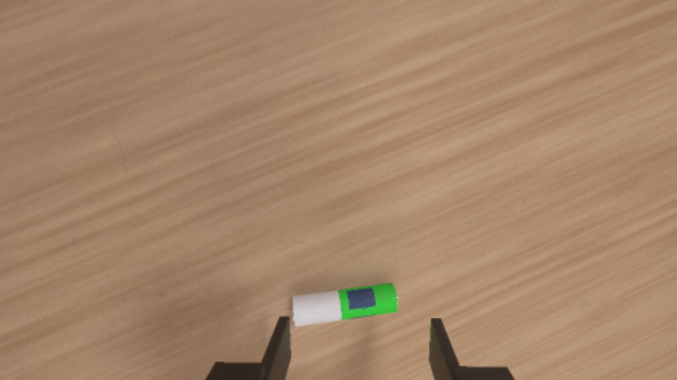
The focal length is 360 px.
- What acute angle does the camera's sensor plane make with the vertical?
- 77 deg.
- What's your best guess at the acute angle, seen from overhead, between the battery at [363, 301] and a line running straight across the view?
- 4 deg.
